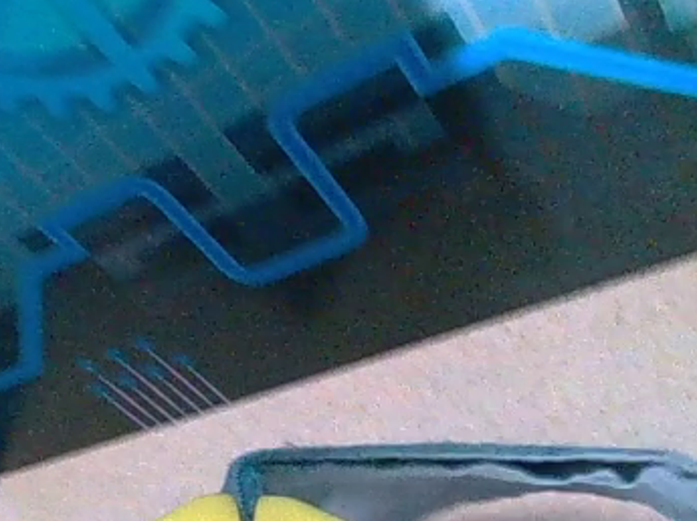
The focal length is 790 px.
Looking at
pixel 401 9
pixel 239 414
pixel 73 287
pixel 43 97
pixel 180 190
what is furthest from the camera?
pixel 239 414

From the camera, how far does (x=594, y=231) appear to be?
634 mm

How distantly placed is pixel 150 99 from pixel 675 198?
387mm

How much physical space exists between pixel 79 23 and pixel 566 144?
0.341m

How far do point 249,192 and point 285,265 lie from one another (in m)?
0.084

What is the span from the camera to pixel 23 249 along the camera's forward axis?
645 mm

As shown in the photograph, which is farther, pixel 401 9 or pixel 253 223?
pixel 253 223

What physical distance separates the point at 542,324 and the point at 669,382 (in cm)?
11.4

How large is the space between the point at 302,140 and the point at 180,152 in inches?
3.54

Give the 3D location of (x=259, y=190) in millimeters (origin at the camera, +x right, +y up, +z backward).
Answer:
(-69, 53, -601)

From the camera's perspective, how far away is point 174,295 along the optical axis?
689 mm

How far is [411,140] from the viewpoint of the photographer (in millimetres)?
568

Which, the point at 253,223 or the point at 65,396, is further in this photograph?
the point at 65,396

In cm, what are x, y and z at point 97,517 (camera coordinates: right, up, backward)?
(-26.2, -27.0, -80.5)

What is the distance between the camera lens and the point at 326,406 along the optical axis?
745mm

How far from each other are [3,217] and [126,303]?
0.448ft

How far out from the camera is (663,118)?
1.829ft

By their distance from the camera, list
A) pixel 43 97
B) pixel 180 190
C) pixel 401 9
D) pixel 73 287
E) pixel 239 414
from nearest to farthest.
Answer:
pixel 401 9
pixel 43 97
pixel 180 190
pixel 73 287
pixel 239 414

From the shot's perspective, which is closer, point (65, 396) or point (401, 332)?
point (401, 332)

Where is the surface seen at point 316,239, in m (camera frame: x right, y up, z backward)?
(-0.027, 0.017, -0.638)

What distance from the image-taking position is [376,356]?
747mm

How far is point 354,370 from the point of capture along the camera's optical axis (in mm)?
756

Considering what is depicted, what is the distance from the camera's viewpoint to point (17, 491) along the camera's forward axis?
2.948 ft
